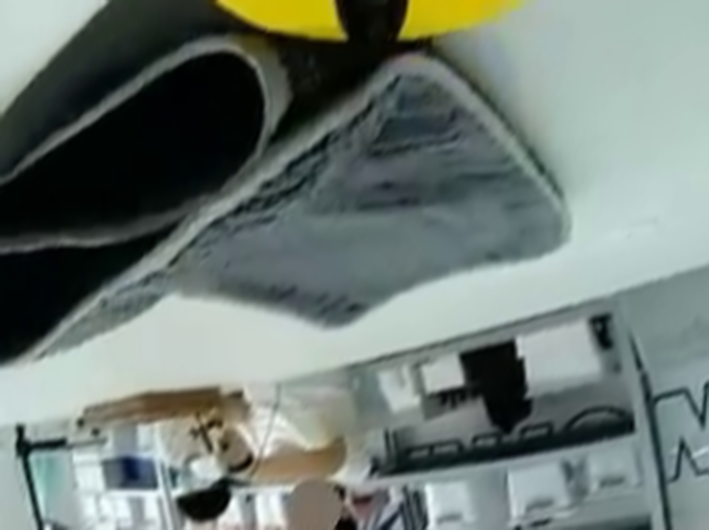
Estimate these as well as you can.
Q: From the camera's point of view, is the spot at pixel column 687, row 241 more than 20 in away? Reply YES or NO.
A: YES.
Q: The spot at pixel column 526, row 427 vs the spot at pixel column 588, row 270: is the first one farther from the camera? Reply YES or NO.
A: YES.
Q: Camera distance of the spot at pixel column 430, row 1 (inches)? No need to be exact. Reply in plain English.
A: It's 3 in away.
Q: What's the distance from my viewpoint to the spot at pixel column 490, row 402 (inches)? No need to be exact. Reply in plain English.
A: Looks like 101 in.
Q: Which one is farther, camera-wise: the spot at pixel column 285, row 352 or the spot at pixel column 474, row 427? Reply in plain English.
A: Looks like the spot at pixel column 474, row 427.
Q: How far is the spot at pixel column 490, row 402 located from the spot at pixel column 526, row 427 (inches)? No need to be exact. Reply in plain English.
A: approx 14 in
